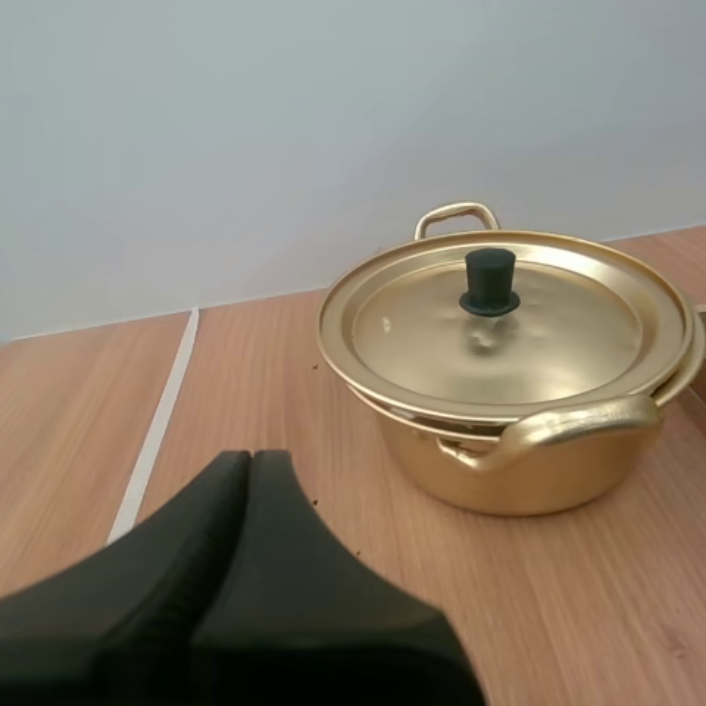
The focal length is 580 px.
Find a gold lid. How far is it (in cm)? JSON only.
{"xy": [599, 330], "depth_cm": 25.3}
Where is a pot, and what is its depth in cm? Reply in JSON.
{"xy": [516, 396], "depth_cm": 22.6}
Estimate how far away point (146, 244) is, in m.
0.470
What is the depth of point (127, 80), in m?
0.400
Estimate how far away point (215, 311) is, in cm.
49.9
